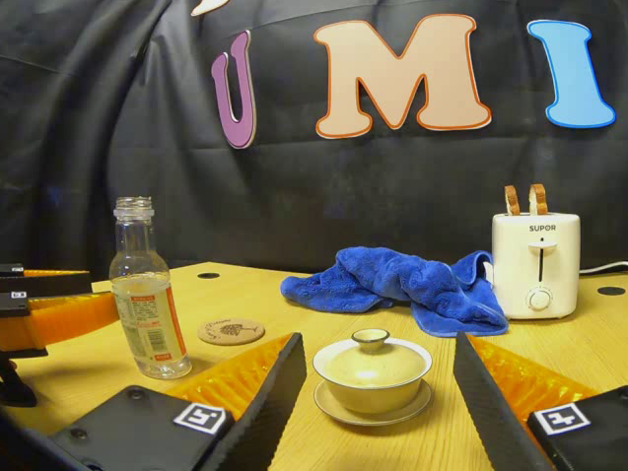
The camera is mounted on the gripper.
closer to viewer the spot at pixel x=619, y=179 vs the spot at pixel x=253, y=86: the spot at pixel x=619, y=179
closer to viewer the spot at pixel x=357, y=84 vs the spot at pixel x=133, y=126: the spot at pixel x=357, y=84
the spot at pixel x=365, y=187 distance from lens: 70.0 centimetres
camera-to-spot at pixel x=594, y=172 distance: 45.4 centimetres
distance the spot at pixel x=253, y=86 to the spot at pixel x=133, y=126: 55.2 centimetres
